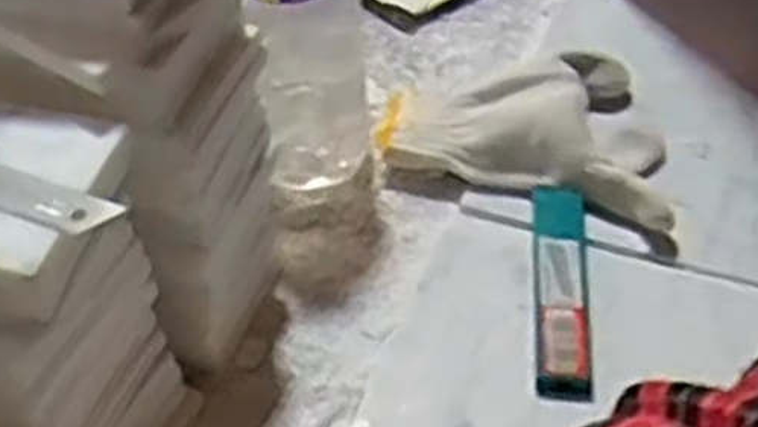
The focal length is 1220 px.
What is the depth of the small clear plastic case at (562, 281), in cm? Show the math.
Edge pixels: (558, 187), (565, 400)
Physical span: about 9.9 cm
Span in pixels = sqrt((565 - 558)^2 + (400 - 187)^2) = 213 px
Depth = focal length * physical span / span in pixels = 1220 * 9.9 / 213 = 56.7 cm
